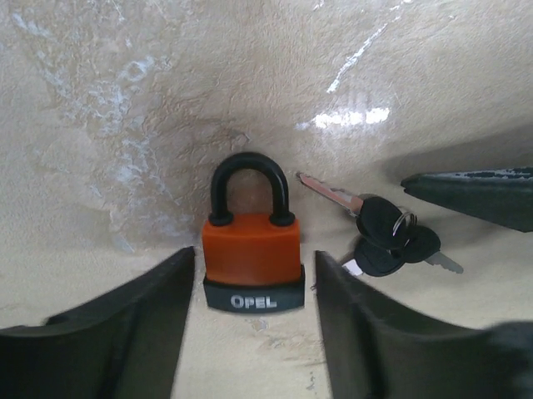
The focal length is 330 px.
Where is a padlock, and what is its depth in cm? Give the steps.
Pixel: (254, 269)
Edges: (251, 152), (254, 312)
Apparent span = sqrt((254 - 251)^2 + (312 - 152)^2) = 160 px
Real span: about 6.9 cm
Depth = focal length * real span / apparent span = 330 * 6.9 / 160 = 14.2 cm
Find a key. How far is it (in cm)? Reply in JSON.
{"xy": [381, 224], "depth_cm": 14.3}
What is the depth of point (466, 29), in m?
0.113
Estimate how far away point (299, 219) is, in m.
0.152
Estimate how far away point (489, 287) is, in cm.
19.2
